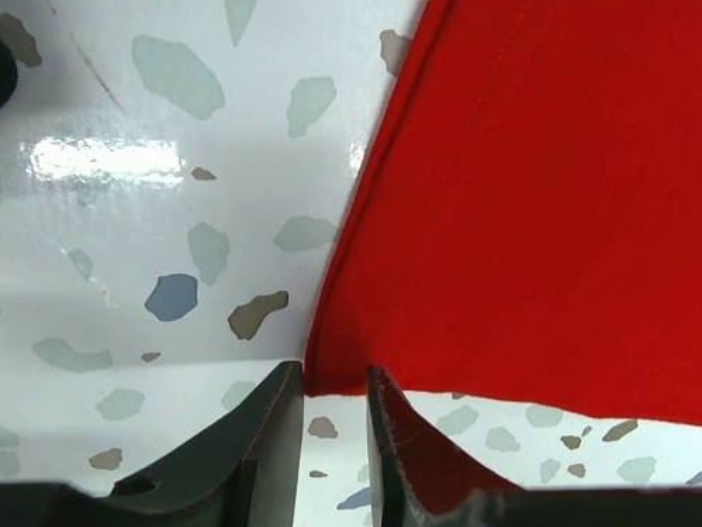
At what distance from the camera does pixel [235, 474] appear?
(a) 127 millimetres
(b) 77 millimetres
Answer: (b)
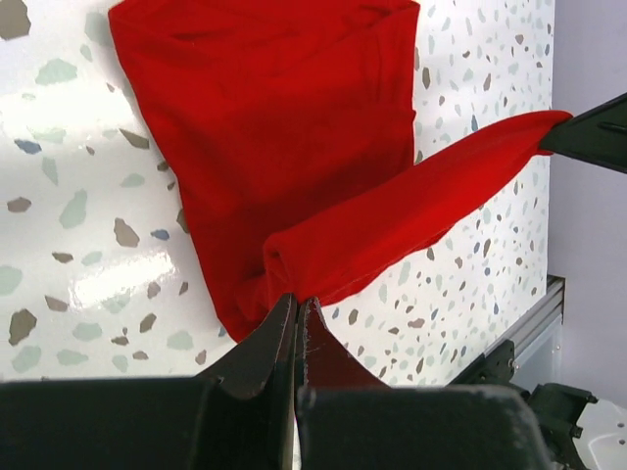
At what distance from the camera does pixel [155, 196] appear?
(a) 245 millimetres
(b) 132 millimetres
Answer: (a)
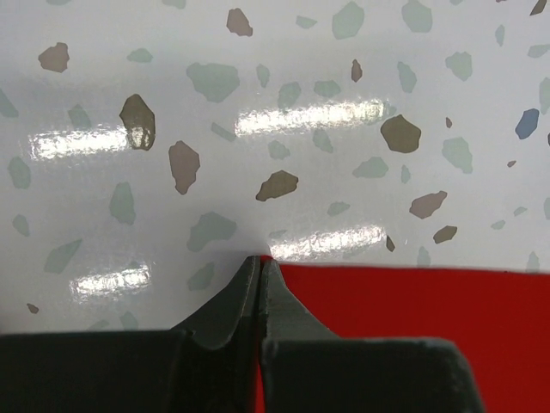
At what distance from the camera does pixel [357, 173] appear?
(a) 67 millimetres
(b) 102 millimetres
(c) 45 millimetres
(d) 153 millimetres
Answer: (d)
